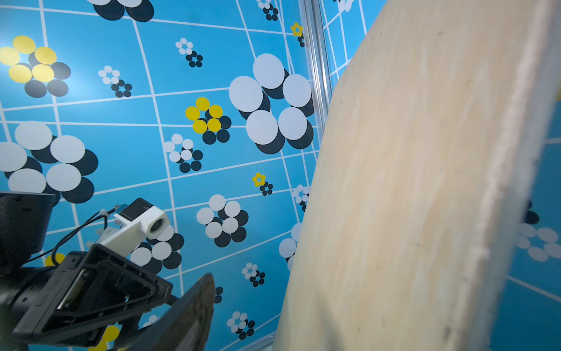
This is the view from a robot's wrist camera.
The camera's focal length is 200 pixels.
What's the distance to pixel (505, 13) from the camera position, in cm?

4.5 cm.

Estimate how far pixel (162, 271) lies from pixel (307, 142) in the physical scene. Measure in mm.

Best guess: 437 mm.

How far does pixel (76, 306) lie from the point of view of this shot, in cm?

Approximately 16.9 cm.

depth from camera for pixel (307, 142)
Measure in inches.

21.1 in.

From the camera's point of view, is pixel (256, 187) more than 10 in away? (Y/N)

Y

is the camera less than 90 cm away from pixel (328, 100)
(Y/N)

Y

